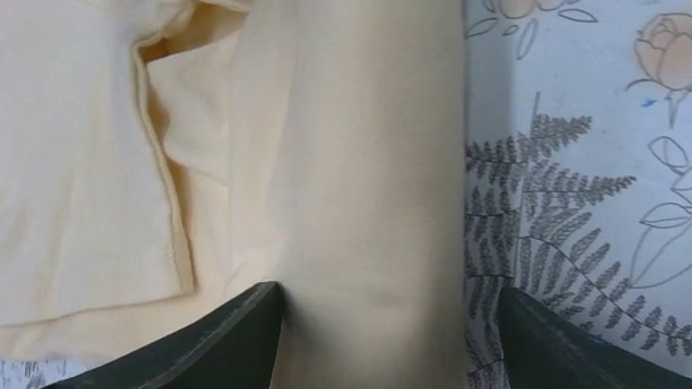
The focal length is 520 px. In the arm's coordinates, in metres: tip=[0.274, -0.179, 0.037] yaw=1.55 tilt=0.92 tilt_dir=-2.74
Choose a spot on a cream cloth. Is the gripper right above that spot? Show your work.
Cream cloth: at (173, 111)
Spot straight below the gripper: (388, 296)
Offset right in the picture: about -0.105 m
Offset up in the picture: about 0.064 m
Picture right, in the arm's axes = (cos(yaw), sin(yaw)) = (cos(1.55), sin(1.55)) = (0.021, 1.000)
Picture up, in the arm's axes = (-sin(yaw), cos(yaw)) = (-1.000, 0.021)
Move = offset right * picture right + offset up * picture up = -0.105 * (0.021, 1.000) + 0.064 * (-1.000, 0.021) = (-0.066, -0.104) m
Target = tip + move = (0.274, -0.179) + (-0.066, -0.104) = (0.208, -0.283) m
Distance to move = sqrt((-0.066)^2 + (-0.104)^2) = 0.123 m
Lined up (within 0.02 m)? 0.123 >= 0.02, so no
